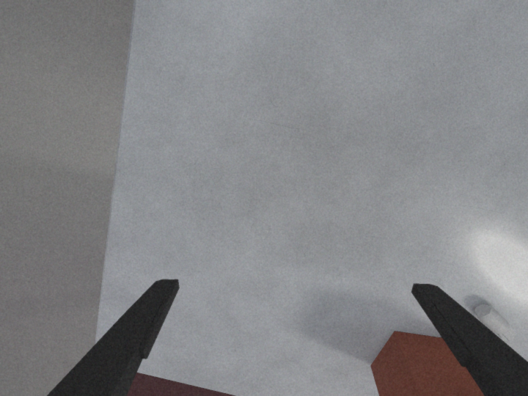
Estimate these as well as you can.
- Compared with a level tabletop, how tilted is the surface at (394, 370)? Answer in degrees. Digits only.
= 90
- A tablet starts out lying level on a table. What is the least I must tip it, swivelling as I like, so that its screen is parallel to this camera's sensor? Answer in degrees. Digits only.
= 30
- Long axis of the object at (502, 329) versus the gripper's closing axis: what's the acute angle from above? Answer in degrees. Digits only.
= 42
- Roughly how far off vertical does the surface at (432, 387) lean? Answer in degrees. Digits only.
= 0
